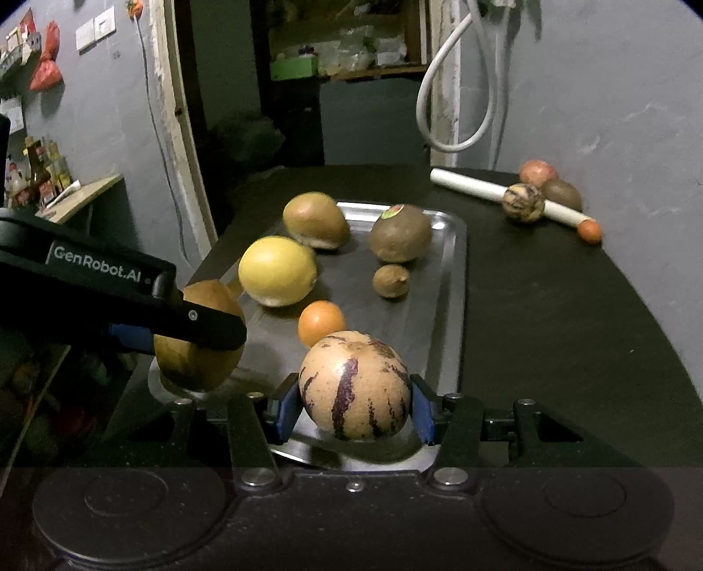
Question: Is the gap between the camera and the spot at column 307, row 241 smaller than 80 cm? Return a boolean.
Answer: True

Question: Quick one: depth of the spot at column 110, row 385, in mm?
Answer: 1055 mm.

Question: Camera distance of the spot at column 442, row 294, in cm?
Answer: 26.8 cm.

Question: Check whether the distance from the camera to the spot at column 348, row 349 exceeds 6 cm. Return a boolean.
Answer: True

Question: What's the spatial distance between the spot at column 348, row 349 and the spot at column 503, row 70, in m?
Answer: 0.755 m.

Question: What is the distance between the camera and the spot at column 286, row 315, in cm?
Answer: 26.3 cm.

